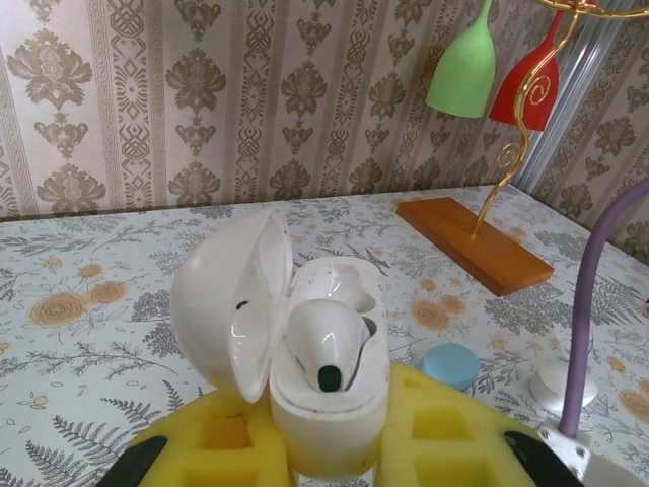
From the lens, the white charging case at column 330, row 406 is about 58 mm away.
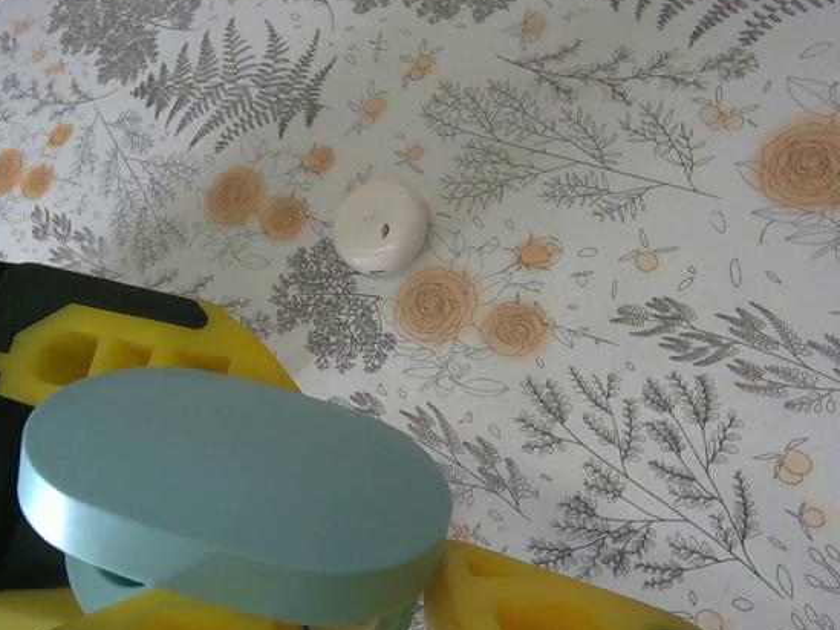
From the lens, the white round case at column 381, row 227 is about 296 mm away.
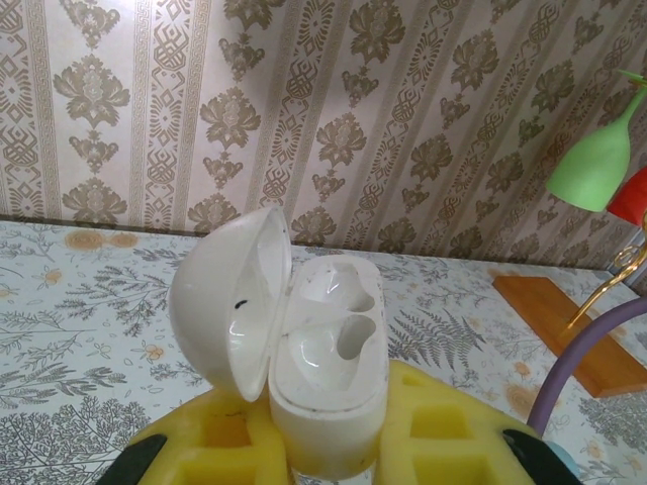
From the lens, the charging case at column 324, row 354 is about 71 mm away.
